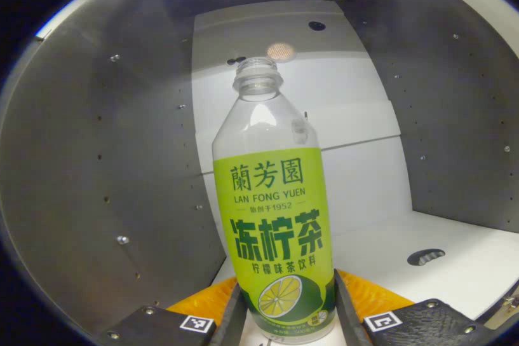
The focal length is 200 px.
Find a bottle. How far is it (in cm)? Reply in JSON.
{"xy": [274, 203], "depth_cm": 8.9}
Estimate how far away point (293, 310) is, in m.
0.086
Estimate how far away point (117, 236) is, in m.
0.104
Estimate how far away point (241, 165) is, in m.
0.090
